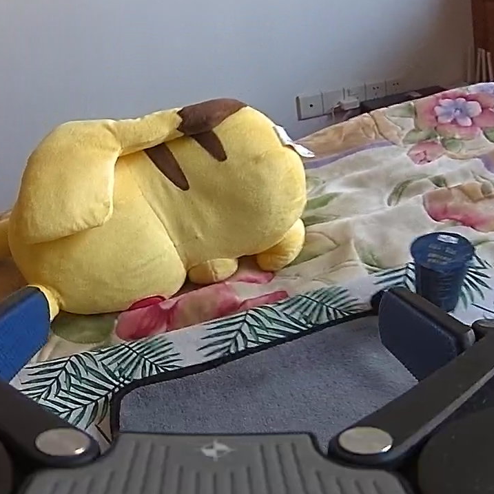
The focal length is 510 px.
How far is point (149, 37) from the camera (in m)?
1.514
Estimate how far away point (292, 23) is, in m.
1.583
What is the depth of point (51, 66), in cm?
148.5
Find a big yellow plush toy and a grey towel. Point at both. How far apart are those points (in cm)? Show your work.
Big yellow plush toy: at (158, 206), depth ≈ 60.3 cm
Grey towel: at (269, 378), depth ≈ 43.9 cm
Gap in the image plane ≈ 18.8 cm
Depth gap = 60.3 − 43.9 = 16.4 cm
Total distance = √(gap in the image plane² + depth gap²) = √(18.8² + 16.4²) = 24.9 cm
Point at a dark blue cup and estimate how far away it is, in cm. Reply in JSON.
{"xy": [442, 269], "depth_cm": 45.3}
